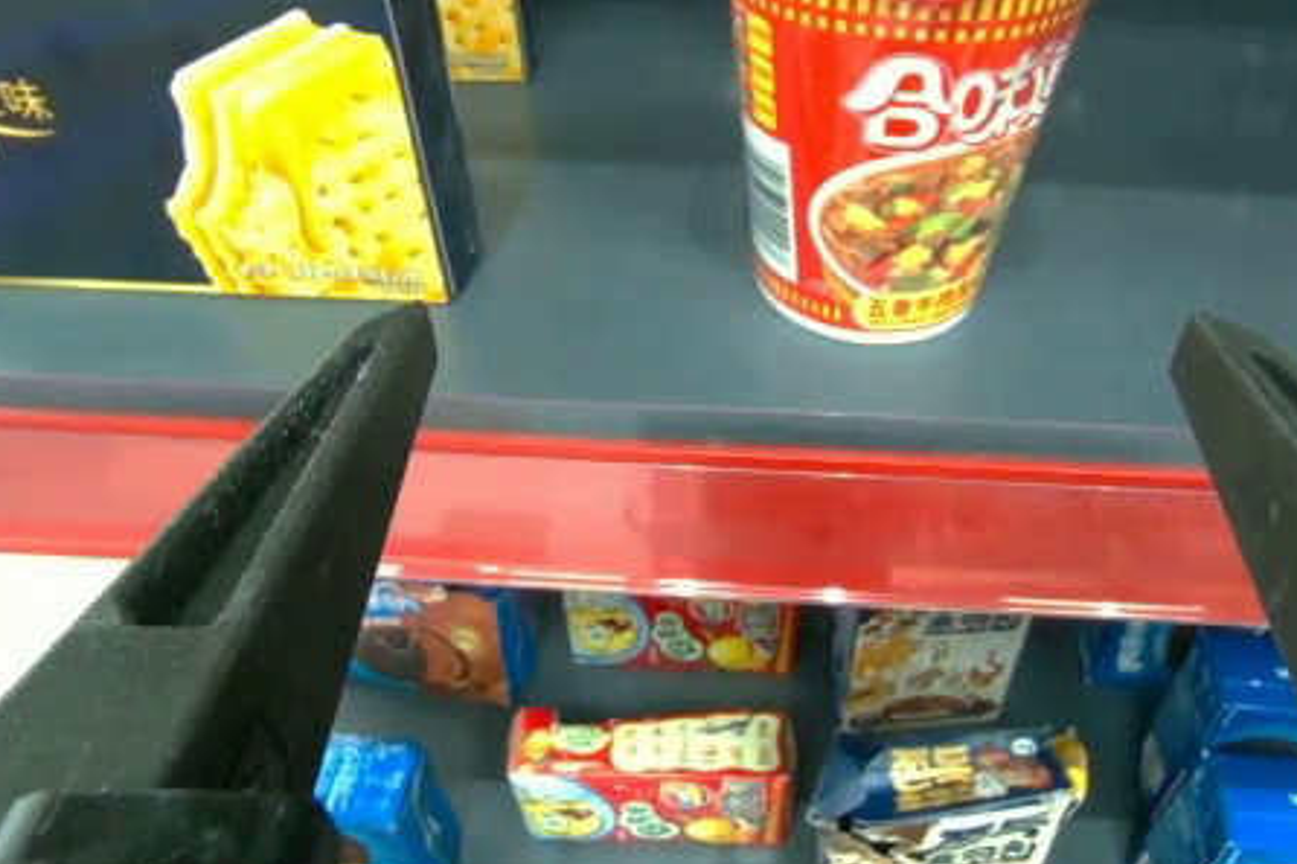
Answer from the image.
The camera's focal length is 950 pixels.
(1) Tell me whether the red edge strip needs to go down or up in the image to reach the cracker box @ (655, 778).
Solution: down
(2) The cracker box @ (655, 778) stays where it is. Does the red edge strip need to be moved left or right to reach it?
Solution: left
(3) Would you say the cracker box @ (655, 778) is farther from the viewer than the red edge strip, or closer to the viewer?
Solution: farther
